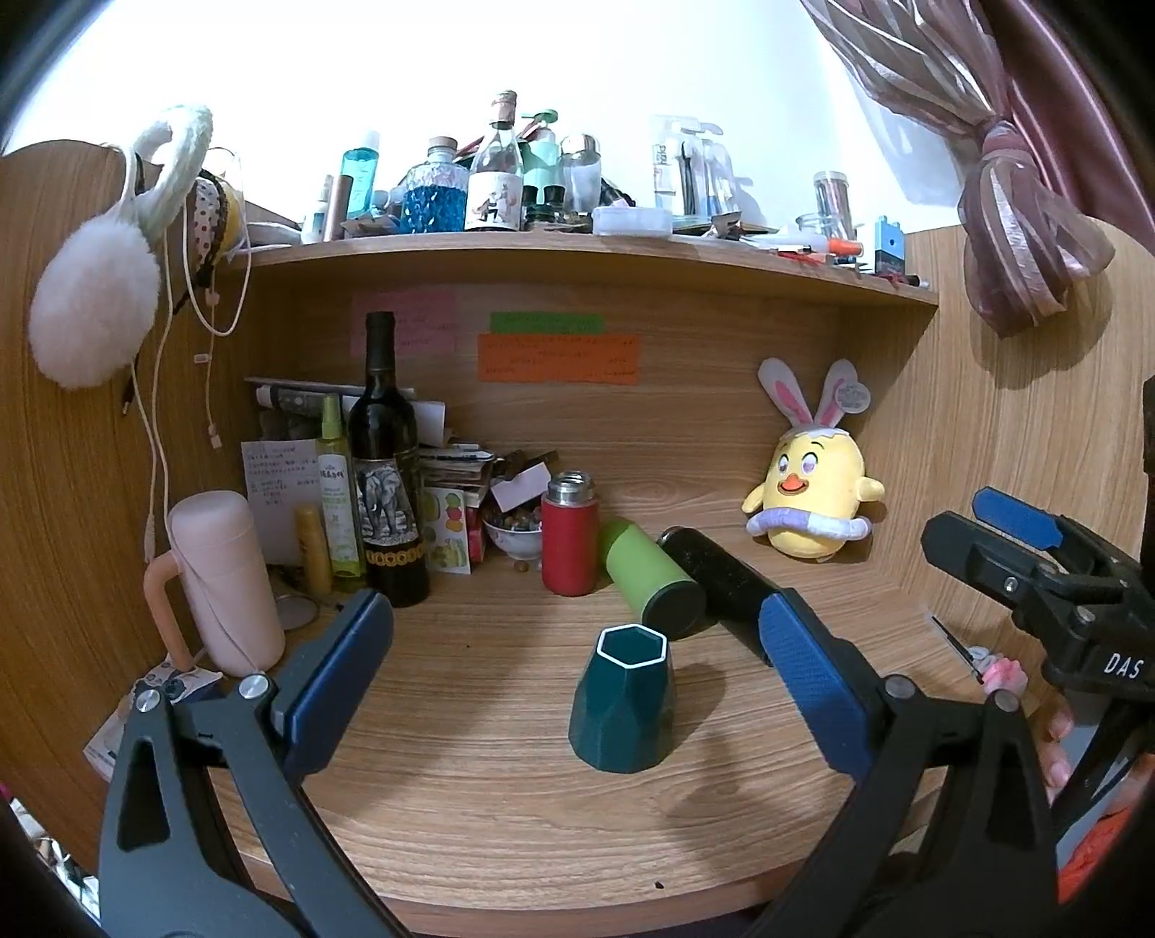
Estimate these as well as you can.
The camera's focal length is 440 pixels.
Relative to the dark green faceted cup, is the red flask up or down in the image?
Answer: up
Is the red flask narrow enough for fingers limited to a 31 millimetres opening? Yes or no?
Answer: No
Seen in the photo, is the dark green faceted cup positioned left or right of the wine bottle @ (x=382, y=425)?
Answer: right
would the dark green faceted cup travel farther from the camera or closer to it on its way to the green bottle @ (x=338, y=496)?
Answer: farther
Horizontally, relative to the red flask, is the green bottle @ (x=338, y=496) left or right in the picture?
Answer: left
